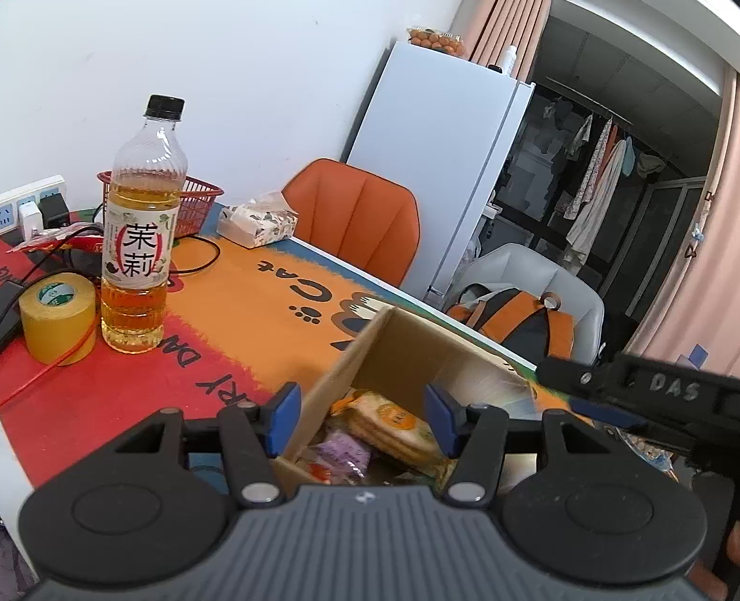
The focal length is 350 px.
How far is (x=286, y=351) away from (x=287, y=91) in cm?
77.3

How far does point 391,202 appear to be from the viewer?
1.143 m

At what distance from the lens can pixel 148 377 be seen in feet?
0.844

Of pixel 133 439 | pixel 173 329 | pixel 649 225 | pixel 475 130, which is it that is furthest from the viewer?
pixel 649 225

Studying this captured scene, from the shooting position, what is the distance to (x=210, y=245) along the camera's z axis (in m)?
0.536

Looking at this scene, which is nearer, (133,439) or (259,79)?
(133,439)

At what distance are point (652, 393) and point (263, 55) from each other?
918 mm

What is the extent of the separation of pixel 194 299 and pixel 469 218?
3.254 ft

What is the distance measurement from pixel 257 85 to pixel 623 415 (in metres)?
0.913

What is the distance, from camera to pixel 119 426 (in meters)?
0.202

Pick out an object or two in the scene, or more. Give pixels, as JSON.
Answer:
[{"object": "cardboard box", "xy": [367, 350]}]

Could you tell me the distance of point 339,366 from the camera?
21.6 cm

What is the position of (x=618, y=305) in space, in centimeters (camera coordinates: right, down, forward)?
(207.4, 3.6, 240.2)

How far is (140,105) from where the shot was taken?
0.476 m

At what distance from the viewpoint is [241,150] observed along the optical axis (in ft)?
2.622

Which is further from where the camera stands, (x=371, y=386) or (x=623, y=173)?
(x=623, y=173)

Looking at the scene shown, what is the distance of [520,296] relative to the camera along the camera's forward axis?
91.1 centimetres

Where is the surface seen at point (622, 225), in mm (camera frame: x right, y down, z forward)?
(2408, -722, 2669)
